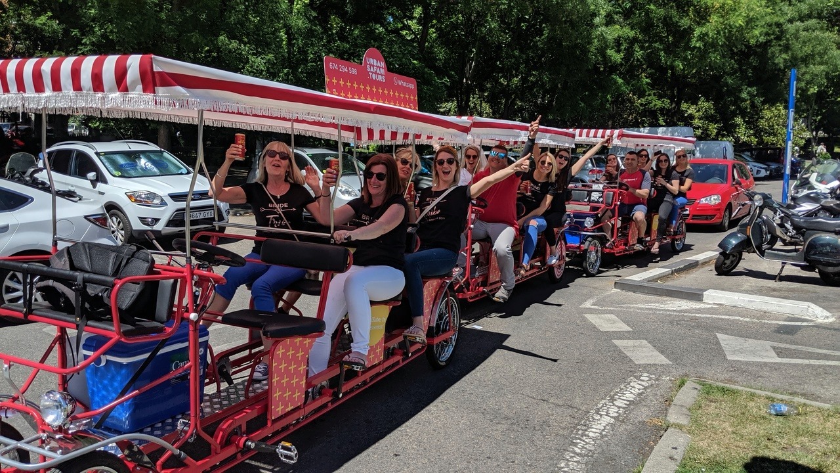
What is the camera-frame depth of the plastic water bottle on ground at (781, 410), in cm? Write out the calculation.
Edge pixels: (768, 409), (797, 410)
True span across the line of sight ≈ 22.5 cm
Span in the image = √((797 − 768)² + (410 − 409)²) = 29 px
Focal length ≈ 650 px
Depth = focal length × true span ÷ span in the image = 650 × 22.5 ÷ 29 = 504.3 cm
